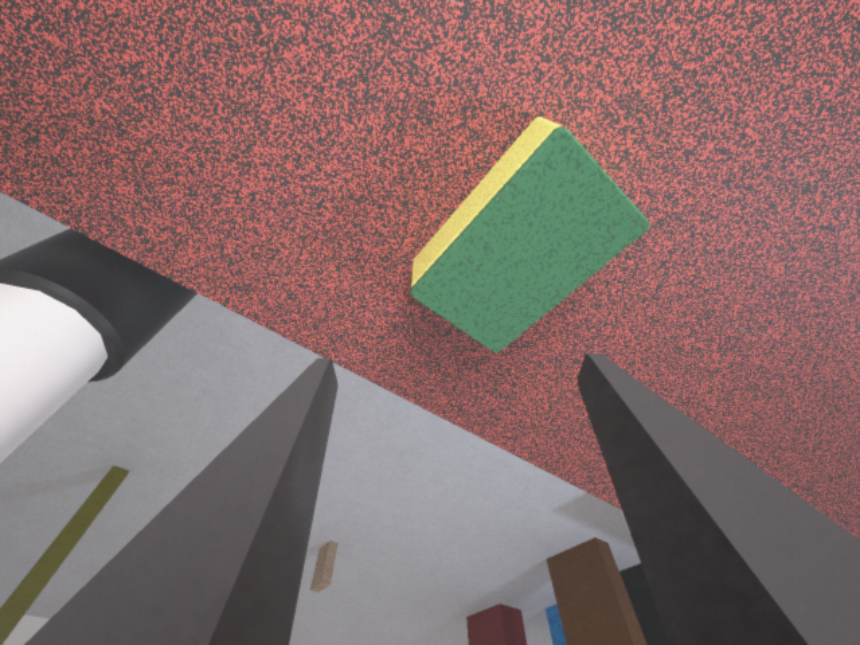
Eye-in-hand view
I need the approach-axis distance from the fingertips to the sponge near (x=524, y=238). The sponge near (x=524, y=238) is 7.2cm ahead.
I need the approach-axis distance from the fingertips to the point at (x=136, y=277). The point at (x=136, y=277) is 13.5cm ahead.
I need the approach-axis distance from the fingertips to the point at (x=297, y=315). The point at (x=297, y=315) is 11.2cm ahead.
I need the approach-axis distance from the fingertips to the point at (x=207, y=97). The point at (x=207, y=97) is 11.5cm ahead.
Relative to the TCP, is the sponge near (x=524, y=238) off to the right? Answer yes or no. Yes.
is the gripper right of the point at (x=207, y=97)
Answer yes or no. Yes.
